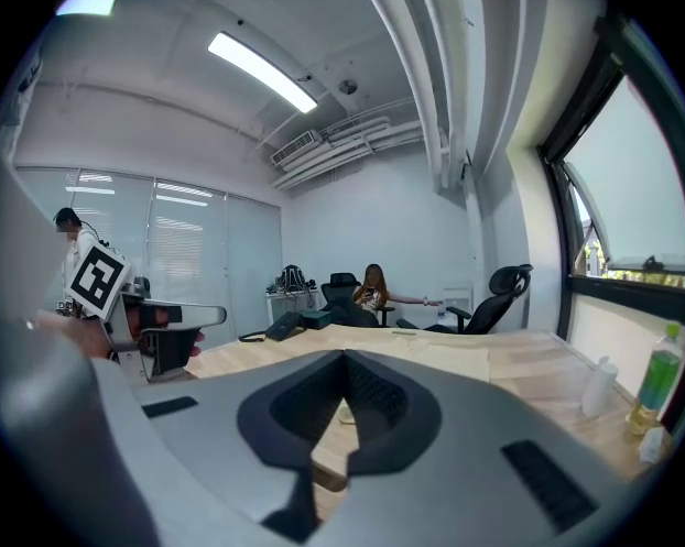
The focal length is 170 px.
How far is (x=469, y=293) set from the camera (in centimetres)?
164.7

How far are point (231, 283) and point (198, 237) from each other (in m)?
0.822

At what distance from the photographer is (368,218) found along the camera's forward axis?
7.553 ft

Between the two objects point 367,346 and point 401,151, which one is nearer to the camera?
point 367,346

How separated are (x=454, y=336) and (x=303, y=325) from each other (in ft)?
2.444

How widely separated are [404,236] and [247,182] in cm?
267.0

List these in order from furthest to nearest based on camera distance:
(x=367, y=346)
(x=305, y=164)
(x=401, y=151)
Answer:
(x=305, y=164) > (x=401, y=151) > (x=367, y=346)

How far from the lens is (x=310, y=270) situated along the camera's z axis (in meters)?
2.819

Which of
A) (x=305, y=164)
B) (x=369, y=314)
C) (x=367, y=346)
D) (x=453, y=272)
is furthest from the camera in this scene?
(x=305, y=164)

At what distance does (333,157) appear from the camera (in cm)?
218.7

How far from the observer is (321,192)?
9.024 ft

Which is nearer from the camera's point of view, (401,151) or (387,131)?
(387,131)

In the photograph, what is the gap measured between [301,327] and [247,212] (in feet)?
7.935

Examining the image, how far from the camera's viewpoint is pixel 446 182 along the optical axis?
5.337ft

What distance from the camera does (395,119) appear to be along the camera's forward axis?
1660mm

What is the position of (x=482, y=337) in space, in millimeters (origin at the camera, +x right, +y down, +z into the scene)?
(581, 270, 545)

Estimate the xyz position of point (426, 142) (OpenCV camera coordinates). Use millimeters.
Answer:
(653, -1010, 992)

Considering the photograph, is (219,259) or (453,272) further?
(219,259)

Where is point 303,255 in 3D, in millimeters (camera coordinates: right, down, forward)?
(-697, -312, 2895)

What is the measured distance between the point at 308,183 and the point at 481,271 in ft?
10.057

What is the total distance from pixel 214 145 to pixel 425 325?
4035 mm

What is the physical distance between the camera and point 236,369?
1.549ft

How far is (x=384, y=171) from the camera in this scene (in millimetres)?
2154
